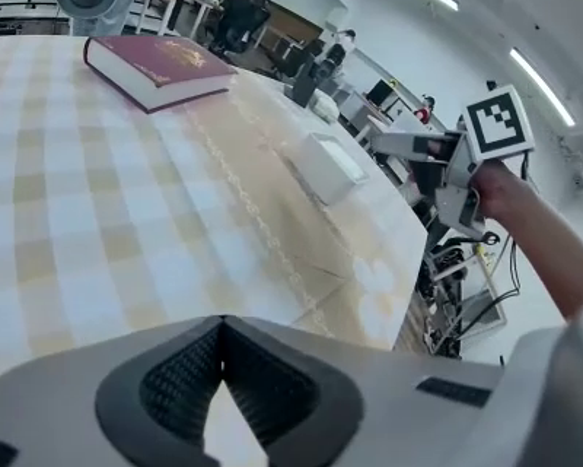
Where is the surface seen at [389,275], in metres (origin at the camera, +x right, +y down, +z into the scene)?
(0.191, 0.080, 0.433)

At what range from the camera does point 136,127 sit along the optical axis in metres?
0.21

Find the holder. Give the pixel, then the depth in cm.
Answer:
(324, 168), 38.3 cm

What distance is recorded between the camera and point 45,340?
0.08 metres

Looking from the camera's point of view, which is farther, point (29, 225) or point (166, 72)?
point (166, 72)

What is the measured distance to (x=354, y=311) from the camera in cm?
30.5

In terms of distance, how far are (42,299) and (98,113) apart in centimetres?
24.0

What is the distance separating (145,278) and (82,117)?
22.2 centimetres

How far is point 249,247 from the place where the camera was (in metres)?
0.24

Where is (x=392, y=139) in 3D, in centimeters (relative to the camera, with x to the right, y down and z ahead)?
(13.5, -11.6, 27.2)

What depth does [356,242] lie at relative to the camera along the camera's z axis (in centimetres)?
40.7

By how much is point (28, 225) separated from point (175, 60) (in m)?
0.35

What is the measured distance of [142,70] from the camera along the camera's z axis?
202 millimetres

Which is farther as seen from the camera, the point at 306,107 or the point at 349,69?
the point at 349,69

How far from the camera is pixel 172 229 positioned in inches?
7.34

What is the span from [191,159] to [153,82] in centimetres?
12.2

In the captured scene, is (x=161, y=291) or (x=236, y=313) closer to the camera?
(x=161, y=291)

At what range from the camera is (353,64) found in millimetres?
4034
